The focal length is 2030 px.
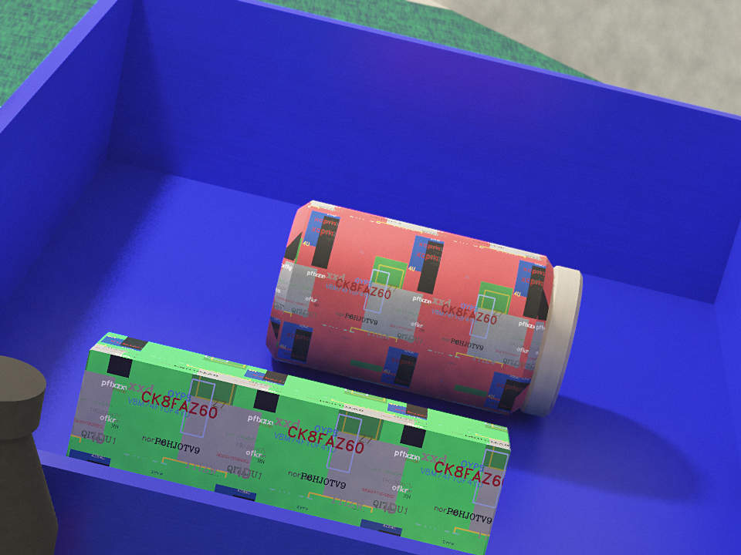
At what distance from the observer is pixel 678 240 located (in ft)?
4.023

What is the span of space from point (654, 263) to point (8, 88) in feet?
9.915

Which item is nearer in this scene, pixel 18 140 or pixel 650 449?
pixel 18 140

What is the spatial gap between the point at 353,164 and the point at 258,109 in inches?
2.60

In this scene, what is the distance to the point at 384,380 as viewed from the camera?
100.9 centimetres

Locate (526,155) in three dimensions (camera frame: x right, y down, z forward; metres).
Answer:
(0.093, -0.073, 1.216)

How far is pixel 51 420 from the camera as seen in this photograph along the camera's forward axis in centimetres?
92.4

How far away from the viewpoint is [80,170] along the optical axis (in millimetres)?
1159

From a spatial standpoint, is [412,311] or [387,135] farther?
[387,135]

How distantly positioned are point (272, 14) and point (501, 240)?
195mm

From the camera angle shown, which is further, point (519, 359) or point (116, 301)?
point (116, 301)

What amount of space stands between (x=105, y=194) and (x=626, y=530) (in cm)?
40.3

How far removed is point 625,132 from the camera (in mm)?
1205

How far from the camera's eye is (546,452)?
1004mm

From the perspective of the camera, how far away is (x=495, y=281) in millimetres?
991

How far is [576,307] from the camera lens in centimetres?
99.3

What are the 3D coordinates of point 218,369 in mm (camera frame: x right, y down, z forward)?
(-60, 37, 806)
